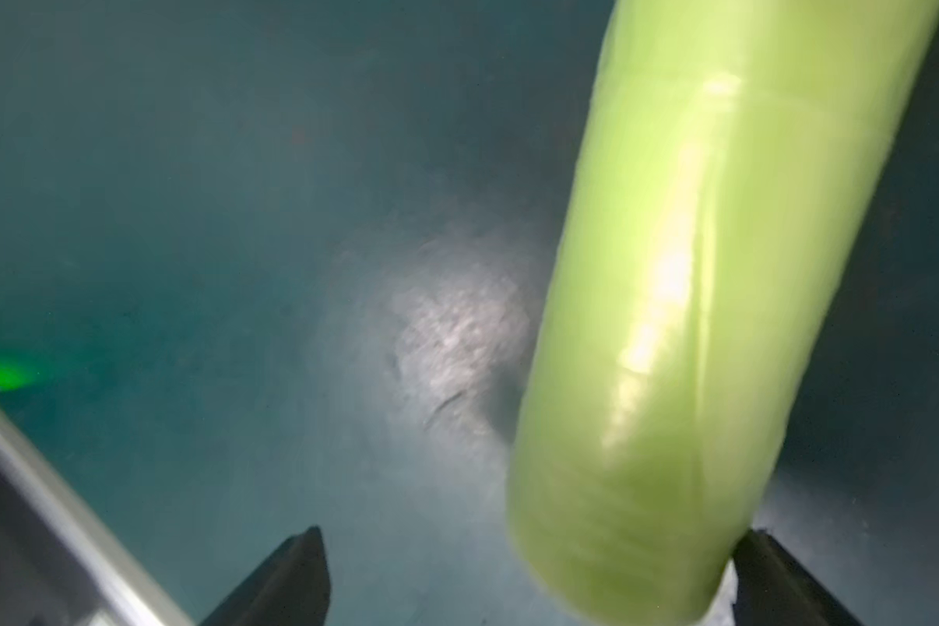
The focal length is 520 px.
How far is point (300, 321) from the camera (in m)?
0.154
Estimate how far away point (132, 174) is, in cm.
16.5
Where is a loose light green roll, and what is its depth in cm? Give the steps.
Location: (727, 218)
Edge pixels: (583, 141), (856, 237)
Size in pixels = √((856 - 583)² + (237 - 141)²) = 289 px
True size ≈ 4.5 cm
Depth = focal length · true size / size in pixels = 520 · 4.5 / 289 = 8.1 cm
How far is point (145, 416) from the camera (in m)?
0.174
